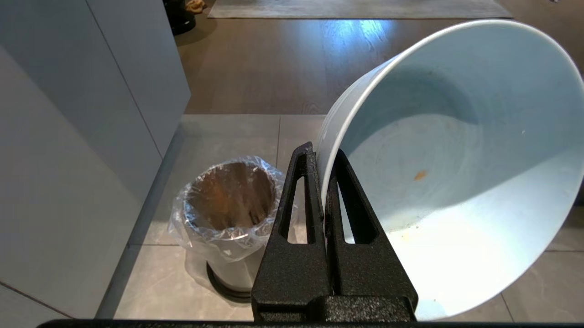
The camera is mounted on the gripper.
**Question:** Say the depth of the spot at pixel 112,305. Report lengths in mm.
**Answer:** approx. 758 mm

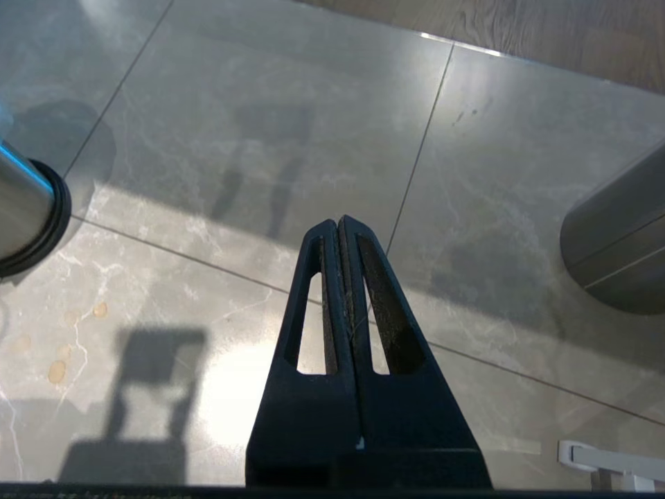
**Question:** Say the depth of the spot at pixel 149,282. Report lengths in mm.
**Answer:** approx. 721 mm

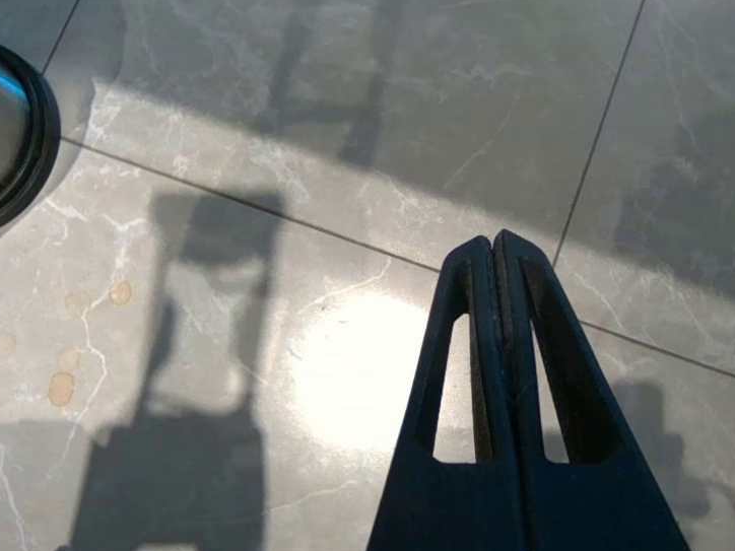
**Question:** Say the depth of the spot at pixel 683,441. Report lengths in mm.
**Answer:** approx. 596 mm

